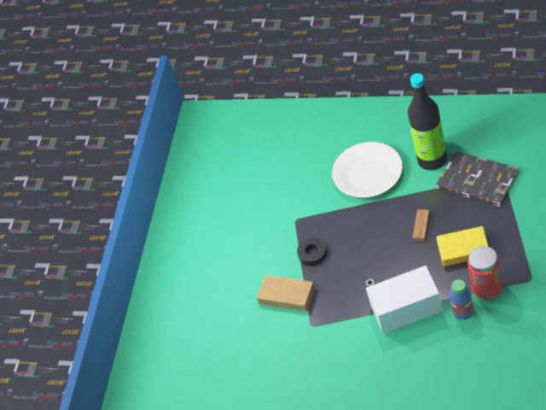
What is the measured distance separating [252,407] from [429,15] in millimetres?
2031

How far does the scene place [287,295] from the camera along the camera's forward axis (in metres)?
3.273

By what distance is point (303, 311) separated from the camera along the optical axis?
3.268 m

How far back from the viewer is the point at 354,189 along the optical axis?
3453 millimetres

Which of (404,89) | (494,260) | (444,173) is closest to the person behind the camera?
(494,260)

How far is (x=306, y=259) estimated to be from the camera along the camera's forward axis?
3.336 meters

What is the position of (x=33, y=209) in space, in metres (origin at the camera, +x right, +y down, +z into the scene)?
(-0.797, 0.016, 4.567)

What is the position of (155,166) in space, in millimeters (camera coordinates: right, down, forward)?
(-306, -99, 3574)

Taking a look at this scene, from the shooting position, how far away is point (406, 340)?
315.8cm

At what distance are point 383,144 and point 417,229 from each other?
0.936 feet

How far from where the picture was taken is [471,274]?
10.263 feet

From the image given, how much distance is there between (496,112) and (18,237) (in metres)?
1.757

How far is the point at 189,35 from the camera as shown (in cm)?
492.4

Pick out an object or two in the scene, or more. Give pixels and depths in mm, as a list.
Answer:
- box [286,293]: 3277 mm

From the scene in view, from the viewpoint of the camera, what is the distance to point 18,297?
4.350 metres

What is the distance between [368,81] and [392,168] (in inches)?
46.47

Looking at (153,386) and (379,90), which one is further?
(379,90)

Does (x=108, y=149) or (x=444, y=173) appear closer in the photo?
(x=444, y=173)
